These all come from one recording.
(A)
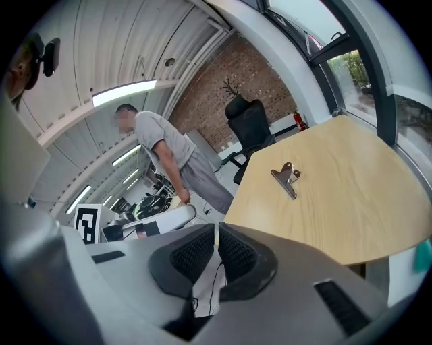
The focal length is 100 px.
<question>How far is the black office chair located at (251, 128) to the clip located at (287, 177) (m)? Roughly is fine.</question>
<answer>In the real scene, the black office chair located at (251, 128) and the clip located at (287, 177) are separated by 0.9 metres, point to point.</answer>
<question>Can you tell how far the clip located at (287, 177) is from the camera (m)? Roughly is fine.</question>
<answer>The distance between the camera and the clip located at (287, 177) comes out to 0.3 metres.</answer>
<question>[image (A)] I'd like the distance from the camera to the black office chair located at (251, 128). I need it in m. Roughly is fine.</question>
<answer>The black office chair located at (251, 128) is at a depth of 1.1 metres.</answer>
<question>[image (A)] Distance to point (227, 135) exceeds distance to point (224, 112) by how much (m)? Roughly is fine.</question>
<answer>The distance from the camera to point (227, 135) minus the distance to point (224, 112) comes out to 0.4 metres.</answer>
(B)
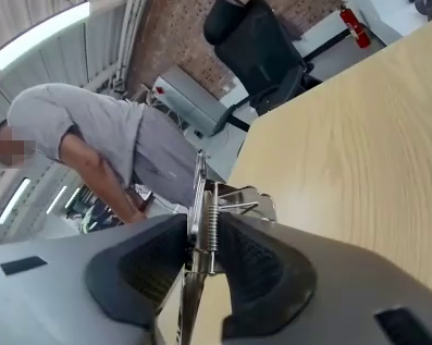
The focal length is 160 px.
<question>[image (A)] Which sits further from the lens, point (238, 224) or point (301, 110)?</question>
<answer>Between point (301, 110) and point (238, 224), the object deeper in the scene is point (301, 110).</answer>
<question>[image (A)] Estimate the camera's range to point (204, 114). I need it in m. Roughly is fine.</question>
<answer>Seen from the camera, point (204, 114) lies at a depth of 2.8 metres.</answer>
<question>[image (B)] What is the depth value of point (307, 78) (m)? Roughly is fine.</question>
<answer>Point (307, 78) sits 0.6 metres from the camera.</answer>
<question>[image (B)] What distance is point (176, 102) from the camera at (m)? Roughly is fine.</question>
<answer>The z-distance from the camera to point (176, 102) is 2.9 metres.</answer>
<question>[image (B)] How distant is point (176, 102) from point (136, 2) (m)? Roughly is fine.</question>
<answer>A string stretched from point (136, 2) to point (176, 102) would measure 1.9 metres.</answer>
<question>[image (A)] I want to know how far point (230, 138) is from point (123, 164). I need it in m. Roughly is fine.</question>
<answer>From point (230, 138) to point (123, 164) it is 4.4 metres.</answer>
